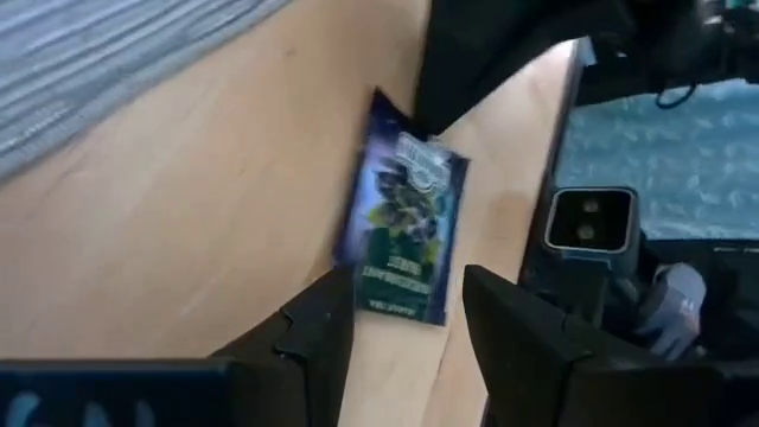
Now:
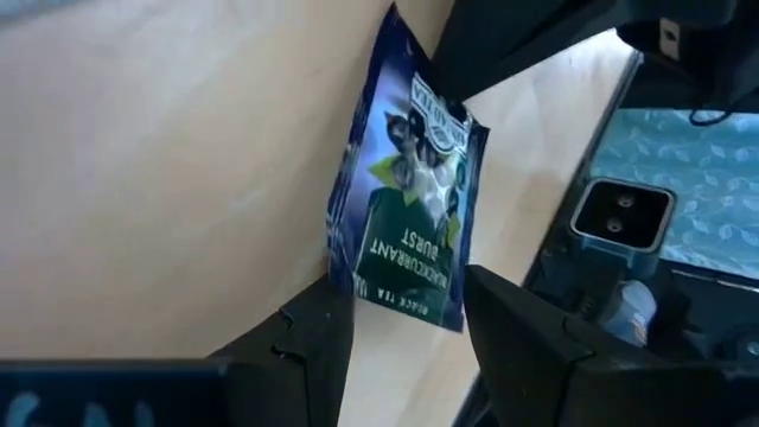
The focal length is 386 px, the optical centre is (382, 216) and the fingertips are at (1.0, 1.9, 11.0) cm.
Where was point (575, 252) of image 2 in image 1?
[557, 264]
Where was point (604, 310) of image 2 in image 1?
[595, 312]
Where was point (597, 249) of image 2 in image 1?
[576, 259]
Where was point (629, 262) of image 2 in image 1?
[609, 265]
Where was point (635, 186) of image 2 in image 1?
[595, 190]
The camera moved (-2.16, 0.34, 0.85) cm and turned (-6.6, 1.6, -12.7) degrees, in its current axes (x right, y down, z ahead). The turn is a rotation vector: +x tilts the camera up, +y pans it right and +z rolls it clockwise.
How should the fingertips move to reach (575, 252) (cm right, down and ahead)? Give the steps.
Match in image 1: (557, 264)
Lens distortion: small
With the camera's turn undone = (557, 264) rotated by (6.6, -1.6, 12.7) degrees = (533, 254)
Disparity in x = 533 - 575 = -42 px
Pixels from centre = 533 - 382 = 151 px
Depth = (focal length · move right - pixels from centre · move ahead) / disparity = (386 · (-2.16) - 151 · 0.85) / (-42) = (-833.76 - 128.35) / (-42) = -962.11 / (-42) = 22.9 cm
Right of the camera ≈ 11.6 cm
Down from the camera ≈ 2.1 cm
From the fingertips = (right, down, depth) - fingertips = (11.6, 2.1, 22.9) - (1.0, 1.9, 11.0) = (10.6, 0.2, 11.9) cm
Between the fingers? no
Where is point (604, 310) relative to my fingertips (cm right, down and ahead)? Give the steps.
Match in image 1: (595, 312)
Lens distortion: small
With the camera's turn undone = (595, 312) rotated by (6.6, -1.6, 12.7) degrees = (555, 306)
Disparity in x = 555 - 604 = -49 px
Pixels from centre = 555 - 382 = 173 px
Depth = (focal length · move right - pixels from centre · move ahead) / disparity = (386 · (-2.16) - 173 · 0.85) / (-49) = (-833.76 - 147.05) / (-49) = -980.81 / (-49) = 20.0 cm
Right of the camera = (x - centre x) · depth / focal length = (604 - 382) · 20.0 / 386 = 11.5 cm
Down from the camera = (y - centre y) · depth / focal length = (310 - 216) · 20.0 / 386 = 4.9 cm
From the fingertips = (right, down, depth) - fingertips = (11.5, 4.9, 20.0) - (1.0, 1.9, 11.0) = (10.5, 3.0, 9.0) cm
Between the fingers? no
